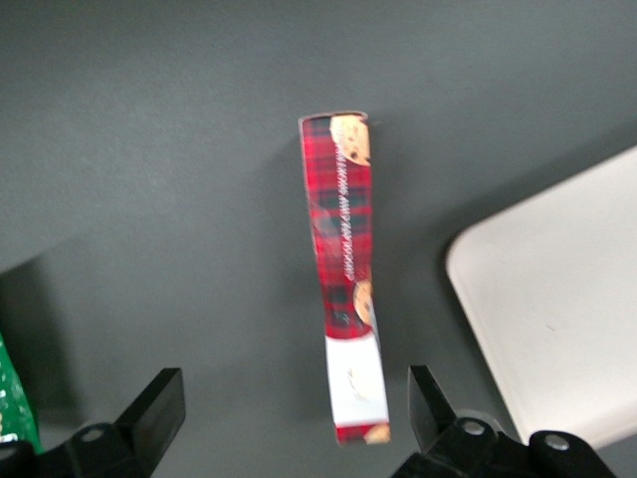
Compare the box at (346, 261) with the point at (25, 300): which one is closer to the camera?
1) the point at (25, 300) 2) the box at (346, 261)
2
What is the distance between the camera and the point at (475, 315)?
1) 36.0 cm 2) 20.0 cm
1
What's the camera's distance to the point at (400, 434)?
1) 85.3 cm 2) 39.5 cm
2
How far is the box at (346, 261) from the point at (475, 315)?
1) 28.9 cm 2) 17.8 cm 3) 46.9 cm
2
Camera distance of the point at (453, 325)?
1) 36.6 cm 2) 19.0 cm
1
Guess how far the point at (207, 306) is from the lens.
1) 64.1 cm 2) 35.4 cm 3) 19.5 cm
2
In this picture, how far from the camera is the point at (556, 359)?
1) 37.4 cm 2) 58.4 cm 3) 91.1 cm
1
How far is it from the point at (556, 359) over to the point at (400, 434)?
1) 10.9 cm 2) 17.1 cm
2
